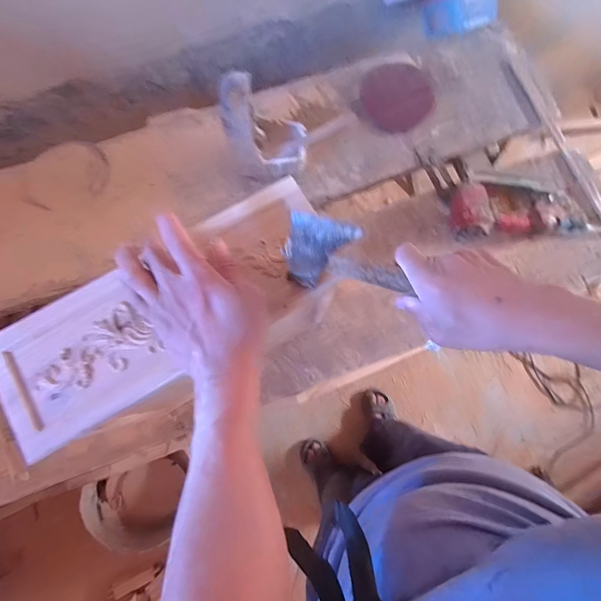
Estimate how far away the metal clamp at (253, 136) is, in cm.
67.2
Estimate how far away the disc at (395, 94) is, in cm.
80.6
